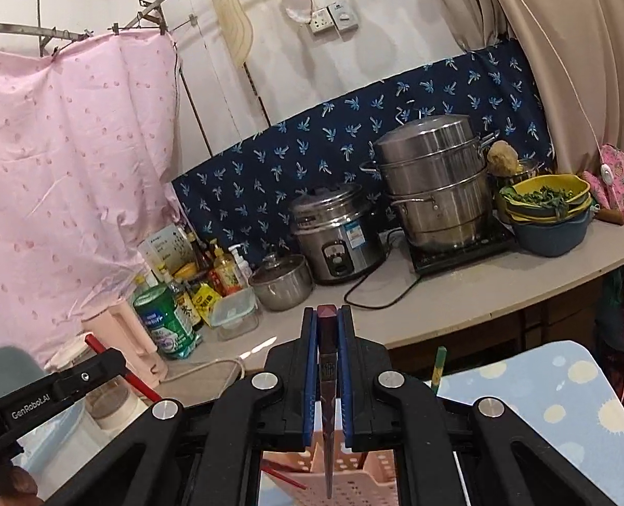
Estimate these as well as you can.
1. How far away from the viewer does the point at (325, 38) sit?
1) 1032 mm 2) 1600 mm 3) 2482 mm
1) 1032 mm
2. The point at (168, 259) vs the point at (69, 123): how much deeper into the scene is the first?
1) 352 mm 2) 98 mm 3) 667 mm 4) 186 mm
1) 352 mm
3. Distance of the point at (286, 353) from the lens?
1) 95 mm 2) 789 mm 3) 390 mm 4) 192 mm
1) 95 mm
